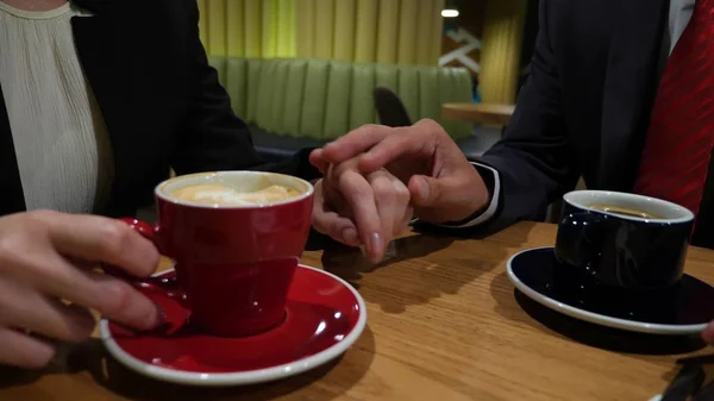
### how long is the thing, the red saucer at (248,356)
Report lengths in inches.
5.6 inches

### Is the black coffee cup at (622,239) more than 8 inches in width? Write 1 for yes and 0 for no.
0

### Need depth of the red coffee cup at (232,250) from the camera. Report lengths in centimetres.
48.0 centimetres

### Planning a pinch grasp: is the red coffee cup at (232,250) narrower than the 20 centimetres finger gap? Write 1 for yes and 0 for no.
1

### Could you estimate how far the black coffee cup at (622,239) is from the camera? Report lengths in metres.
0.553 metres

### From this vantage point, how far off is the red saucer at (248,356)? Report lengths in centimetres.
48.2 centimetres

